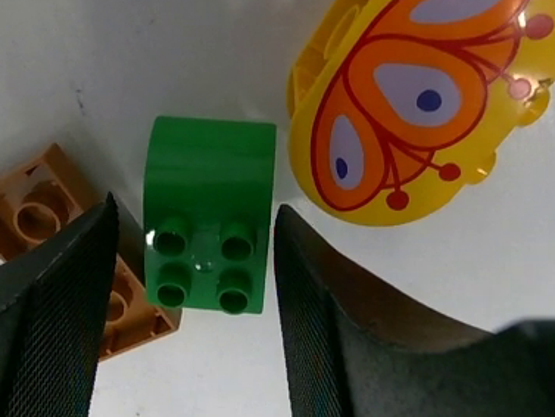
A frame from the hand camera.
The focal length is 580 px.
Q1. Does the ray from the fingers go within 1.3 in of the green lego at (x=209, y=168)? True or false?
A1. True

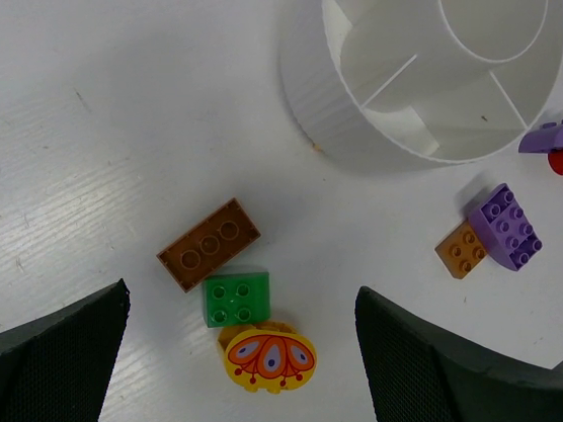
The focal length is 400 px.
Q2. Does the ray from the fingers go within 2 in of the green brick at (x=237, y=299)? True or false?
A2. False

